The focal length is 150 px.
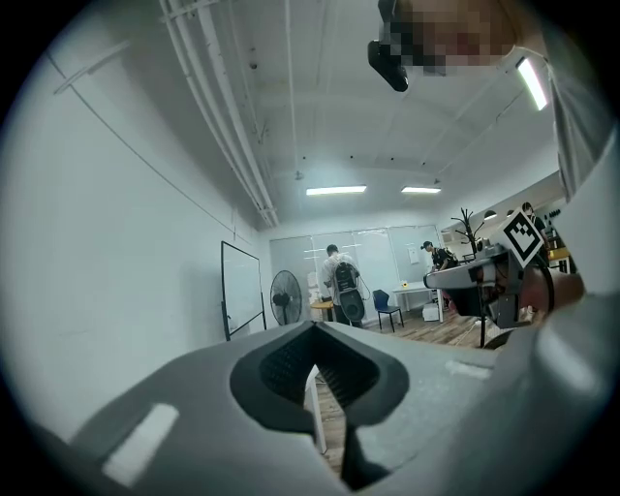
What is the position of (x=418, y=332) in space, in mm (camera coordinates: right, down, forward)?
(1816, 1395, 1954)

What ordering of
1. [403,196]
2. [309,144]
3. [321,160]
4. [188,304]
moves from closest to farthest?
[188,304] < [309,144] < [321,160] < [403,196]

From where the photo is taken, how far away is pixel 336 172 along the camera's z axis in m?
3.018

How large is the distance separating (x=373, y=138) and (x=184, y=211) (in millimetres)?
3236

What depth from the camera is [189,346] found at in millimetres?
870

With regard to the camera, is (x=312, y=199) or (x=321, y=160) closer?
(x=321, y=160)

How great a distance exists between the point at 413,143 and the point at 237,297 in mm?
4184

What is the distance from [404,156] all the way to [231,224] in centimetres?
390.7

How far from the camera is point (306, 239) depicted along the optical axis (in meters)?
3.496

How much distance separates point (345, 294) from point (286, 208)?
103.76 inches

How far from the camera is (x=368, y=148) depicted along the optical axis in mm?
2571

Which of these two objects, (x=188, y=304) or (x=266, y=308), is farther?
(x=266, y=308)

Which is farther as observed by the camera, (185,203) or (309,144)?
(309,144)

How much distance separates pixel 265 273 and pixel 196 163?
2.509 metres

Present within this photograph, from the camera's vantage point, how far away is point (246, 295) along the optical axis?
165.9 cm

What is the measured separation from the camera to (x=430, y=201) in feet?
12.733

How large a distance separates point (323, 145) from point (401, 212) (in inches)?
111.60

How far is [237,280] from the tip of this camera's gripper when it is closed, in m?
1.628

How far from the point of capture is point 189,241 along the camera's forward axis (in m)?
1.137

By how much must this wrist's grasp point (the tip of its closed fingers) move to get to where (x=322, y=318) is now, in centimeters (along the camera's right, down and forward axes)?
(23.3, 147.1, 299.6)

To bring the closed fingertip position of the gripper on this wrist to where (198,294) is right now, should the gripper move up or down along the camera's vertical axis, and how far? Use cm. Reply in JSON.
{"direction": "down", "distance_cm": 36.3}

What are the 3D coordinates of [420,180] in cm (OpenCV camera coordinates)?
(304.2, -194.2, 329.1)

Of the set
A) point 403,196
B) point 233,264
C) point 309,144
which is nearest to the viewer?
point 233,264

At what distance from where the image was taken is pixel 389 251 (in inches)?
138.03

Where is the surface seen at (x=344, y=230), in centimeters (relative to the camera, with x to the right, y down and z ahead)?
(82.0, -50.5, 356.8)

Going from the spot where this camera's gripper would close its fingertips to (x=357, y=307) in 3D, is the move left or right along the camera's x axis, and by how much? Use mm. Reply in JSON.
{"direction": "right", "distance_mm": 626}

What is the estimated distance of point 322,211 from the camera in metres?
3.657
